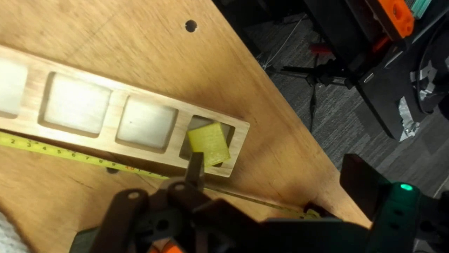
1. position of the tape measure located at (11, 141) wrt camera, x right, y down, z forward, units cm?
(-15.3, 0.9, 18.4)
